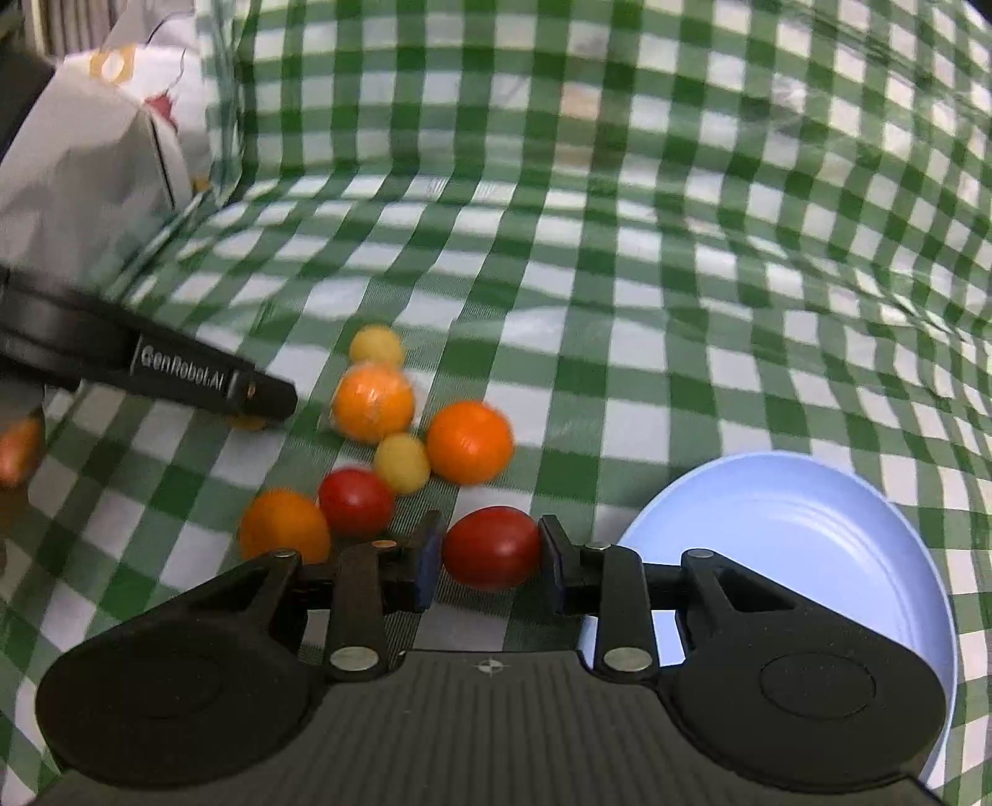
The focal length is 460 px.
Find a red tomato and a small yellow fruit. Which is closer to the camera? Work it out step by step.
Red tomato: at (490, 552), depth ≈ 12.6 cm
Small yellow fruit: at (401, 463), depth ≈ 19.1 cm
Comparison: 12.6 < 19.1
Answer: red tomato
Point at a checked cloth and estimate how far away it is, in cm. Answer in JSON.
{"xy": [680, 233], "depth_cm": 32.6}
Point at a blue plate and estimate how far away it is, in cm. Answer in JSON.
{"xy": [787, 516], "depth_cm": 18.5}
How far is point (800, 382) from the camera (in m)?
0.24
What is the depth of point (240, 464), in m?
0.20
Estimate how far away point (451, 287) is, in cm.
27.9
